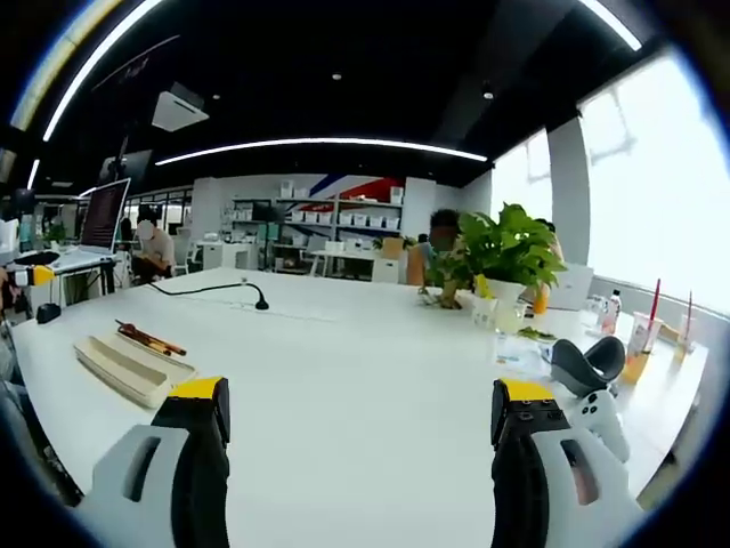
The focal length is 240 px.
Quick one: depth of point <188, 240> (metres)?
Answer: 2.42
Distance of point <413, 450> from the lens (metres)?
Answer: 0.19
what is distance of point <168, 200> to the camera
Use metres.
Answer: 4.72
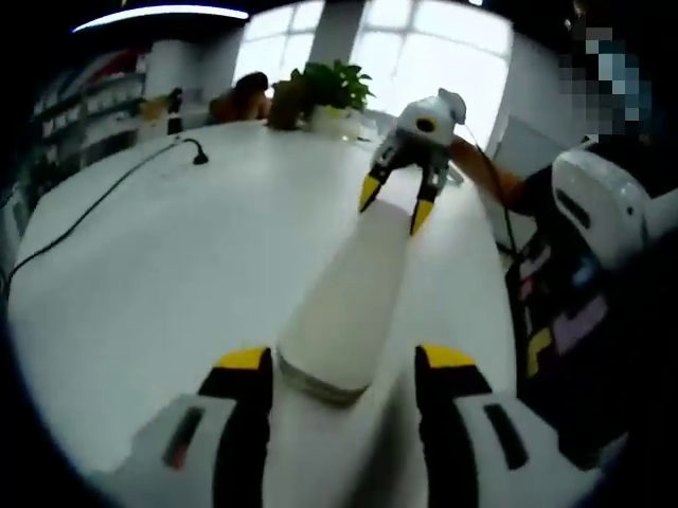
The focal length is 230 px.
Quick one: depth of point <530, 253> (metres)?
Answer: 0.22
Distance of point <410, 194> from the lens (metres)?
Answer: 0.44
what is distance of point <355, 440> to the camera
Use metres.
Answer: 0.09
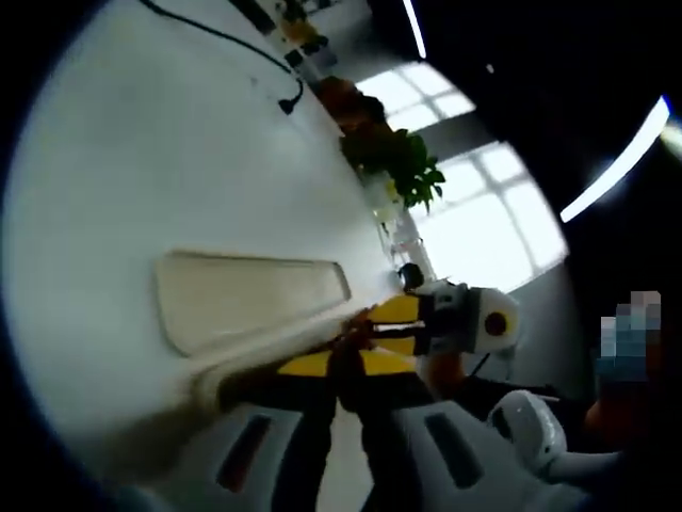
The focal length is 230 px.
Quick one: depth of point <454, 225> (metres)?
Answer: 2.50
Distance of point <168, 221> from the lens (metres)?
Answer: 0.09
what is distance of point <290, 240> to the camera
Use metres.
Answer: 0.21
